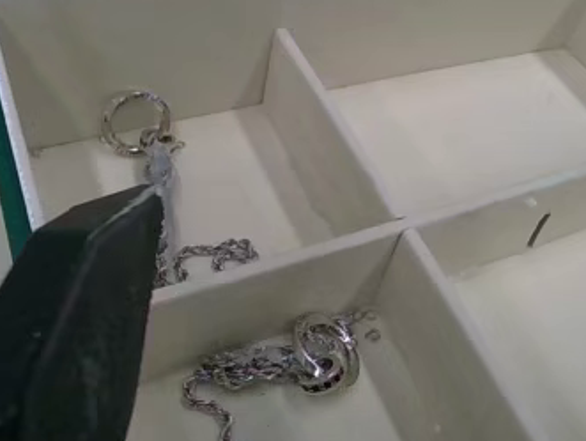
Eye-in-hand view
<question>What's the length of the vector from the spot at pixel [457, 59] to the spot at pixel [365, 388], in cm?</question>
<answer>Around 13.4 centimetres.</answer>
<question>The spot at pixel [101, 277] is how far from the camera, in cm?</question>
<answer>About 7.7 centimetres.</answer>
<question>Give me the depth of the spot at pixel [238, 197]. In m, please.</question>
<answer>Close to 0.216 metres.</answer>
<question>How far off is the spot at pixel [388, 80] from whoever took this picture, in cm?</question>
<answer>I'd say 25.0 centimetres.</answer>
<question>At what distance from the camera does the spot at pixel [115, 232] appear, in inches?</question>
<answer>I'd estimate 3.3 inches.</answer>
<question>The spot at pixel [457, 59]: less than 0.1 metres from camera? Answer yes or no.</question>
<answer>no</answer>
